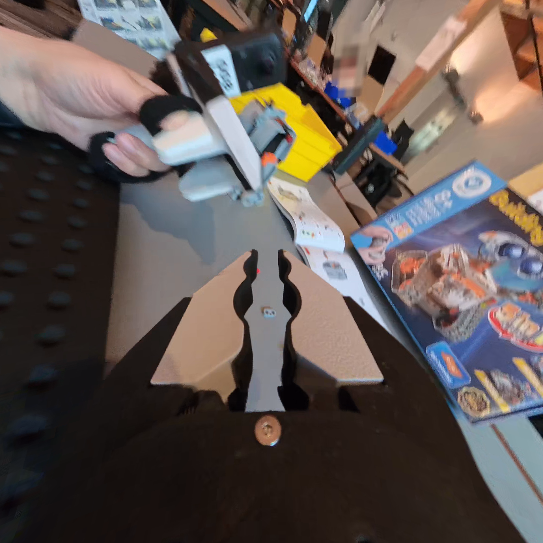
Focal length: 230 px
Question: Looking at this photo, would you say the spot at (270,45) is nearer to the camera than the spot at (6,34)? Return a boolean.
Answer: False

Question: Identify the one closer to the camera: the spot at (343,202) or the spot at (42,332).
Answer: The spot at (42,332).

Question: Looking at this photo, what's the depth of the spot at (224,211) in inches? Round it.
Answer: 12 inches.

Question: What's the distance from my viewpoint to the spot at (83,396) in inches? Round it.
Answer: 5 inches.

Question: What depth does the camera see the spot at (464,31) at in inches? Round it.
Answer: 96 inches.

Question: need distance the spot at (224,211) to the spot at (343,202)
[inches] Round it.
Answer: 16 inches.

